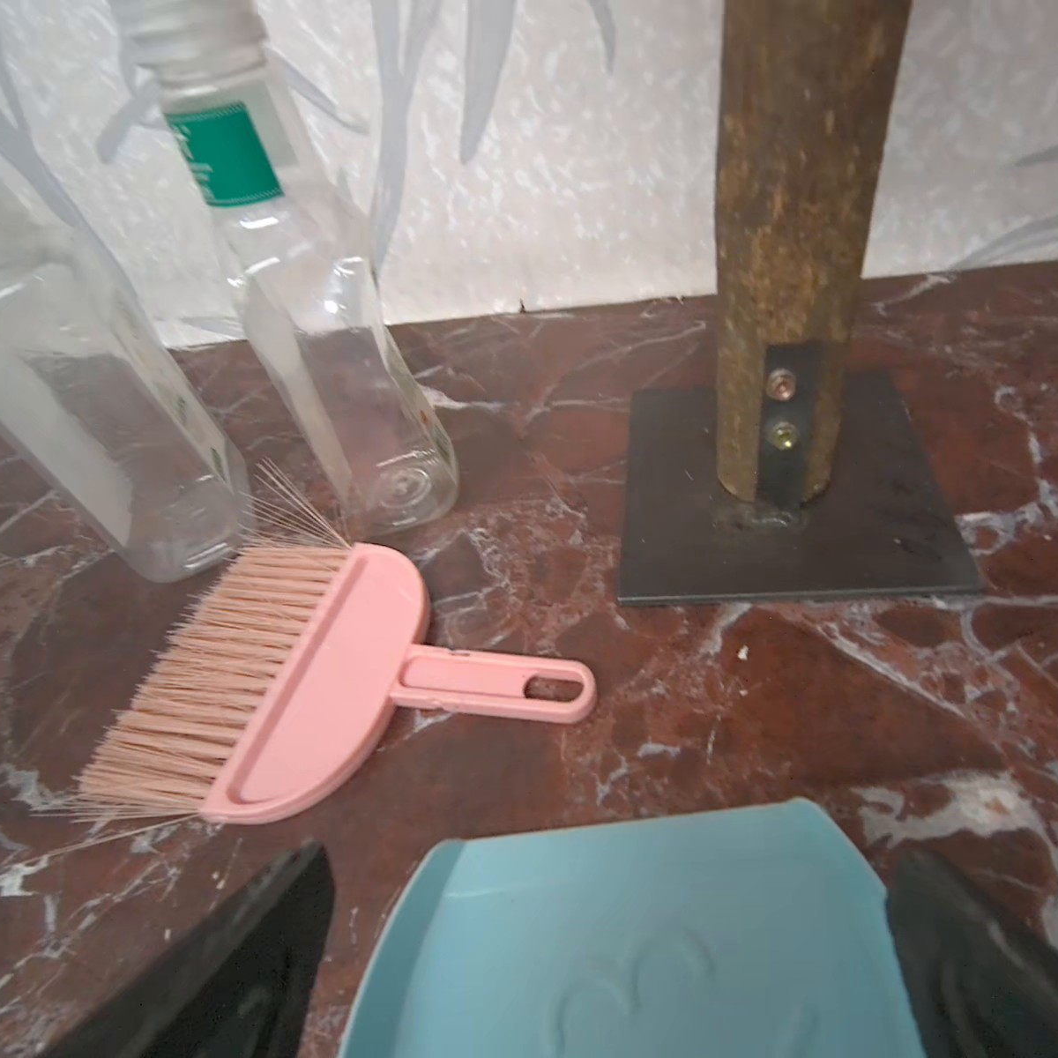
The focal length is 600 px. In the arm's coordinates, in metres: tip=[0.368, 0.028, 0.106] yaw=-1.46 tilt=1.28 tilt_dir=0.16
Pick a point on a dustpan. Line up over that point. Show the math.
Dustpan: pixel (629, 943)
Spot straight below the gripper: (664, 1008)
Error right in the picture ≈ -0.009 m
Error up in the picture ≈ 0.014 m
Picture right, in the arm's axes = (cos(yaw), sin(yaw)) = (cos(-1.46), sin(-1.46)) = (0.111, -0.994)
Picture up, in the arm's axes = (-sin(yaw), cos(yaw)) = (0.994, 0.111)
Move = error right · picture right + error up · picture up = -0.009 · (0.111, -0.994) + 0.014 · (0.994, 0.111) = (0.013, 0.010) m
Goal = tip + move = (0.368, 0.028) + (0.013, 0.010) = (0.381, 0.038) m
Distance to move = √(0.013² + 0.010²) = 0.016 m
Lined up already (within 0.02 m)? 0.016 < 0.02, so yes
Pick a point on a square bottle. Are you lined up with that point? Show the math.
Square bottle: pixel (69, 393)
Spot straight below the gripper: (664, 1008)
Error right in the picture ≈ -0.224 m
Error up in the picture ≈ 0.179 m
Picture right, in the arm's axes = (cos(yaw), sin(yaw)) = (cos(-1.46), sin(-1.46)) = (0.111, -0.994)
Picture up, in the arm's axes = (-sin(yaw), cos(yaw)) = (0.994, 0.111)
Move = error right · picture right + error up · picture up = -0.224 · (0.111, -0.994) + 0.179 · (0.994, 0.111) = (0.153, 0.243) m
Goal = tip + move = (0.368, 0.028) + (0.153, 0.243) = (0.521, 0.271) m
Distance to move = √(0.153² + 0.243²) = 0.287 m
Lined up (within 0.02 m)? 0.287 ≥ 0.02, so no
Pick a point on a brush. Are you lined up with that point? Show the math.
Brush: pixel (293, 678)
Spot straight below the gripper: (664, 1008)
Error right in the picture ≈ -0.146 m
Error up in the picture ≈ 0.106 m
Picture right, in the arm's axes = (cos(yaw), sin(yaw)) = (cos(-1.46), sin(-1.46)) = (0.111, -0.994)
Picture up, in the arm's axes = (-sin(yaw), cos(yaw)) = (0.994, 0.111)
Move = error right · picture right + error up · picture up = -0.146 · (0.111, -0.994) + 0.106 · (0.994, 0.111) = (0.089, 0.157) m
Goal = tip + move = (0.368, 0.028) + (0.089, 0.157) = (0.457, 0.185) m
Distance to move = √(0.089² + 0.157²) = 0.180 m
Lined up (within 0.02 m)? 0.180 ≥ 0.02, so no
